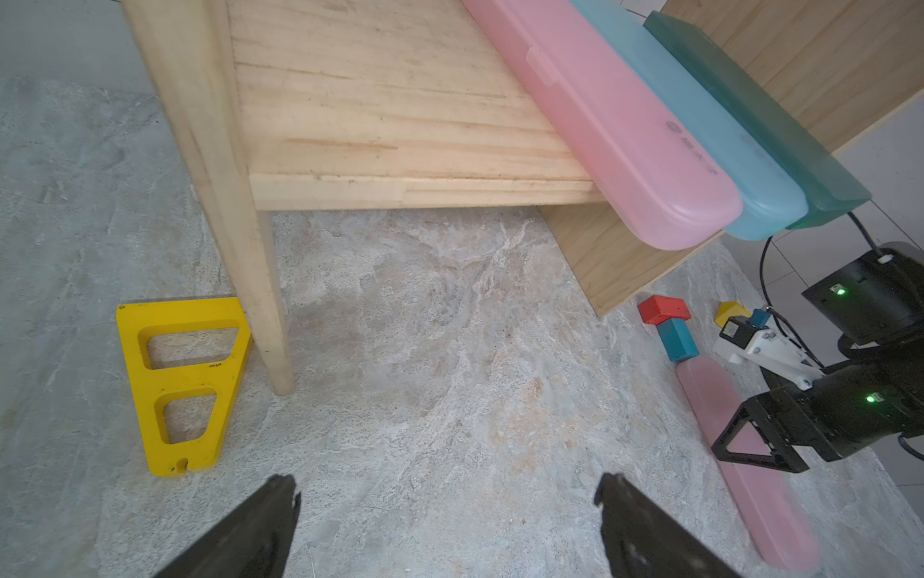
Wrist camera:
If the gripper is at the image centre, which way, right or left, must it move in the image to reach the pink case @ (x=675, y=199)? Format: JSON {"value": "right"}
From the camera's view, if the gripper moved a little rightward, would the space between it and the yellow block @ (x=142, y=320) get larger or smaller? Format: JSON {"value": "larger"}
